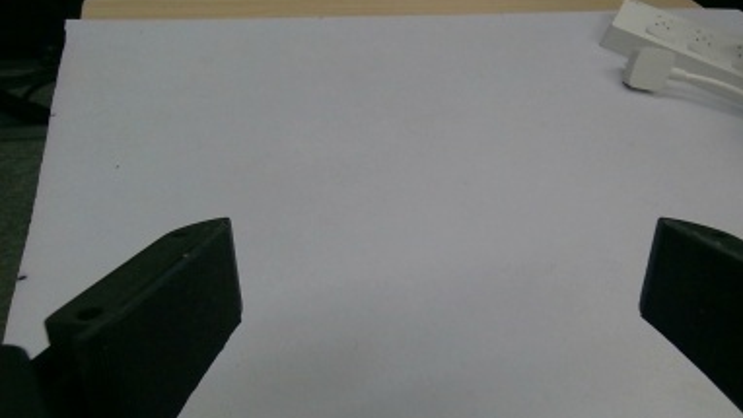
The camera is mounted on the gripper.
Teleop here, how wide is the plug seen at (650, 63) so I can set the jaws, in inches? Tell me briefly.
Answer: 1.6 inches, roughly.
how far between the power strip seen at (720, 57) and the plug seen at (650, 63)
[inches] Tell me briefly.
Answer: About 3.9 inches, straight-line.
